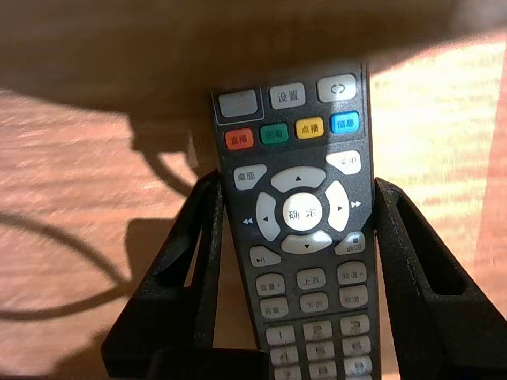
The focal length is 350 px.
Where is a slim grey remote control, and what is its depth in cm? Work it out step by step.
Location: (303, 134)
Edge pixels: (232, 229), (370, 223)
Size in the image = sqrt((370 - 232)^2 + (229 - 223)^2) = 138 px
Actual size: about 4.9 cm
Depth = focal length * actual size / size in the image = 350 * 4.9 / 138 = 12.4 cm
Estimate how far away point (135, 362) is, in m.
0.07
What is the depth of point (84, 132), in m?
0.13
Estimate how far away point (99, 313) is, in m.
0.16
